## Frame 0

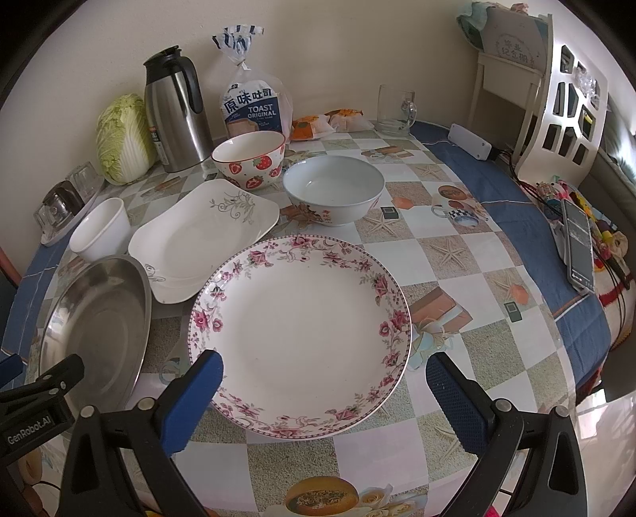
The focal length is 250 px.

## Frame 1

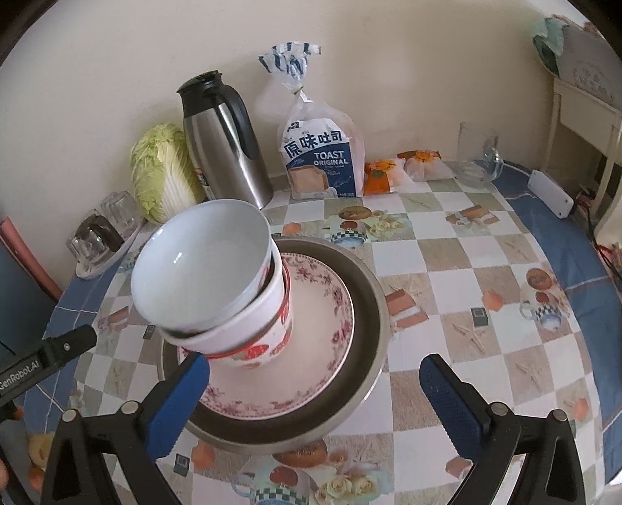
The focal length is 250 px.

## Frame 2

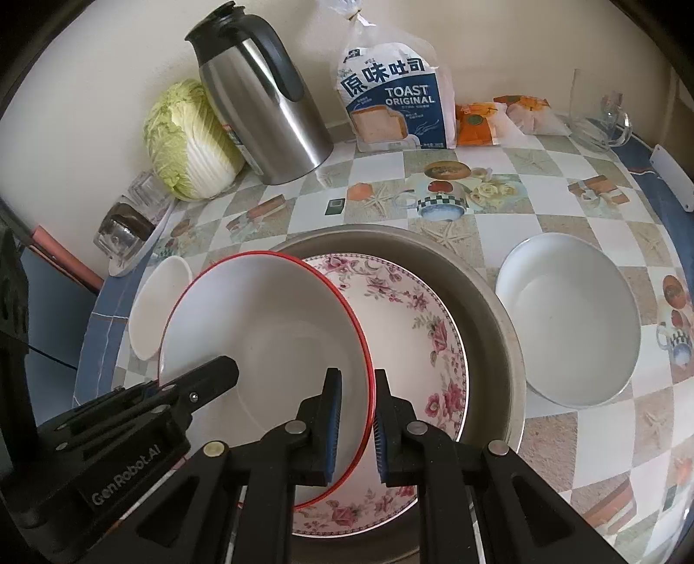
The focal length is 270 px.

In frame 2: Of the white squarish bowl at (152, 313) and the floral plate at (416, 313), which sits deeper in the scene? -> the white squarish bowl
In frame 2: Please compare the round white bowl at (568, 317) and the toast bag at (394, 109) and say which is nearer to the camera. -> the round white bowl
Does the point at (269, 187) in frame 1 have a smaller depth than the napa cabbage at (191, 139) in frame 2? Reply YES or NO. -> NO
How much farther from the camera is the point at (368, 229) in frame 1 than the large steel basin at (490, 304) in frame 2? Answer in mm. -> 242mm
